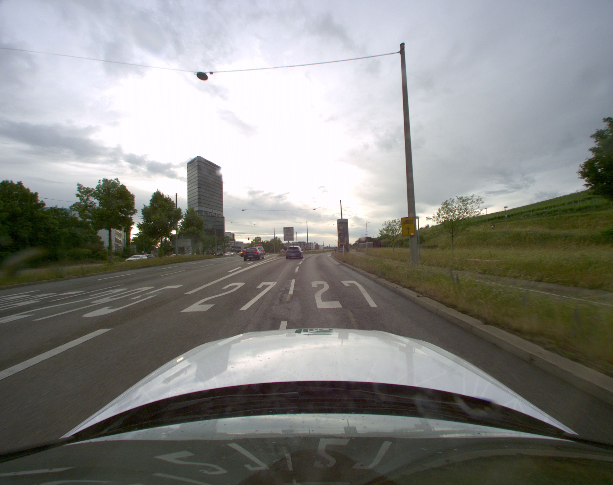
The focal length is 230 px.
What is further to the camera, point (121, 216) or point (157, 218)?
point (157, 218)

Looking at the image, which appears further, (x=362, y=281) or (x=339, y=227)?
(x=339, y=227)

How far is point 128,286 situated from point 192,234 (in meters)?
36.2

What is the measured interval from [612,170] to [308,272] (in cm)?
1331

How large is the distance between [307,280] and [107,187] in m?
22.4

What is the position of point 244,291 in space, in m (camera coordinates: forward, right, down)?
(7.61, -2.18, 1.66)

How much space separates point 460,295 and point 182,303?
6.85 meters

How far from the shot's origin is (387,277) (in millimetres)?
8946

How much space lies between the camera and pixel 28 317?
18.2ft

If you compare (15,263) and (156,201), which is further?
(15,263)

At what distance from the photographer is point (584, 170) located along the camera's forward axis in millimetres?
9749

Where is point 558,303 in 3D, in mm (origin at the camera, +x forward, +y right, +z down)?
(4181, 4525, 1115)

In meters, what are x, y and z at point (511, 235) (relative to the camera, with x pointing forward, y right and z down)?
(29.61, 25.88, -0.66)

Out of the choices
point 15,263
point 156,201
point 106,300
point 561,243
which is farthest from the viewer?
point 15,263

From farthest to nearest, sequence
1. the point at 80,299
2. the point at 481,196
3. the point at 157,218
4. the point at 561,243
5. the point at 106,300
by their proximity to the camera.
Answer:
the point at 157,218 → the point at 561,243 → the point at 481,196 → the point at 80,299 → the point at 106,300

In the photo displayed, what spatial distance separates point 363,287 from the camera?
8120 millimetres

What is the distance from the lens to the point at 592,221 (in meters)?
28.7

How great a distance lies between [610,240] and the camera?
19.9 m

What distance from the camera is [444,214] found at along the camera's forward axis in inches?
797

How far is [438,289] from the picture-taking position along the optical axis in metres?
6.28

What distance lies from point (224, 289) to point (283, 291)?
2215 millimetres

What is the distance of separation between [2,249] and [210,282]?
4748 centimetres

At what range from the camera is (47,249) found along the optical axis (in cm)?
3879
